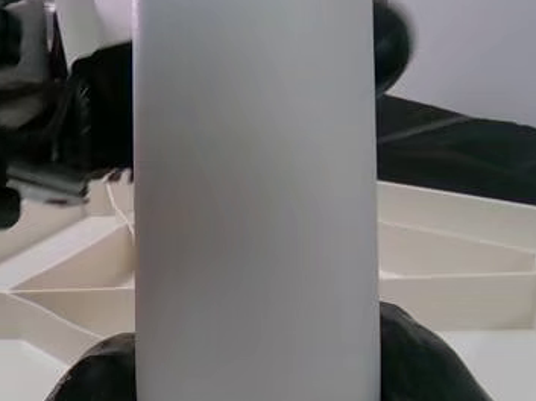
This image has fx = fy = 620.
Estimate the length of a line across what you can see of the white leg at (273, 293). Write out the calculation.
Physical size ≈ 2.6 cm
Endpoints: (137, 295), (375, 293)
Apparent size = √((375 − 137)² + (295 − 293)²) = 238 px
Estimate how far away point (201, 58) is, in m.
0.063
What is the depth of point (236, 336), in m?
0.060
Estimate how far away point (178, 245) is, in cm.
6.4
